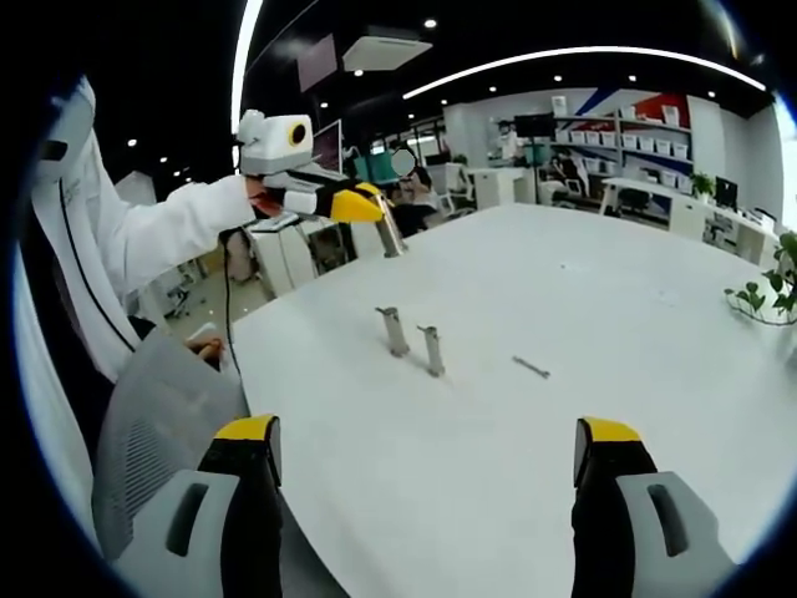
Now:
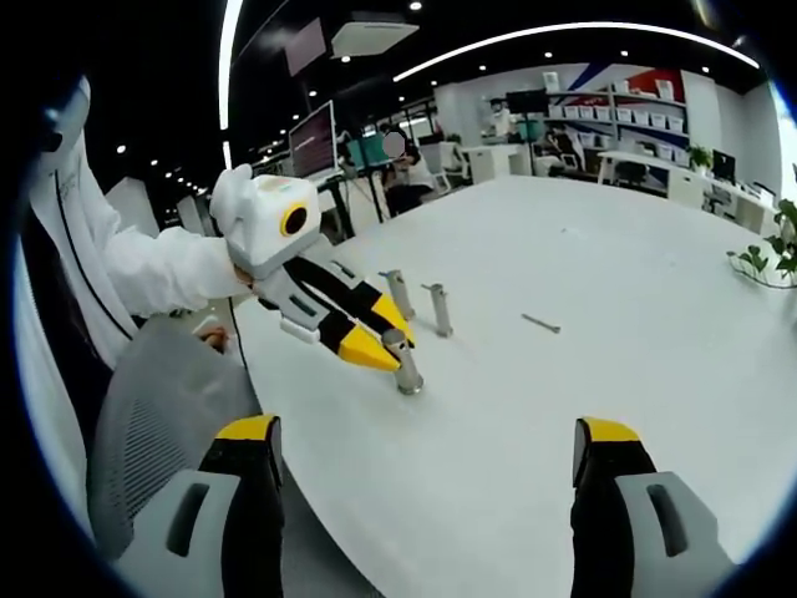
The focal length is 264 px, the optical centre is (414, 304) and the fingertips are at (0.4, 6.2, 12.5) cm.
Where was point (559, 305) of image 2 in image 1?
[551, 348]
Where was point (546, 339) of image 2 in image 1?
[535, 384]
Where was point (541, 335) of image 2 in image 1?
[531, 379]
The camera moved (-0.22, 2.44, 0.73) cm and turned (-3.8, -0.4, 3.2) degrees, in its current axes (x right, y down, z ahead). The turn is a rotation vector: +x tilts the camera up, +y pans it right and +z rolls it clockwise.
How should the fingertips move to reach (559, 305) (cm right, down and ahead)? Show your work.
In image 1: (551, 348)
Lens distortion: too large to triangulate
Depth by eye ≈ 29.5 cm
Right of the camera ≈ 18.1 cm
Down from the camera ≈ 0.2 cm
From the fingertips = (right, down, depth) - fingertips = (18.1, 0.2, 29.5) - (0.4, 6.2, 12.5) = (17.7, -6.0, 17.0) cm
Between the fingers? no
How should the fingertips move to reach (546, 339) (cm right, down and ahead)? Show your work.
In image 1: (535, 384)
Lens distortion: too large to triangulate
Depth by eye ≈ 25.8 cm
Right of the camera ≈ 14.1 cm
Down from the camera ≈ 3.8 cm
From the fingertips = (right, down, depth) - fingertips = (14.1, 3.8, 25.8) - (0.4, 6.2, 12.5) = (13.7, -2.4, 13.3) cm
Between the fingers? no
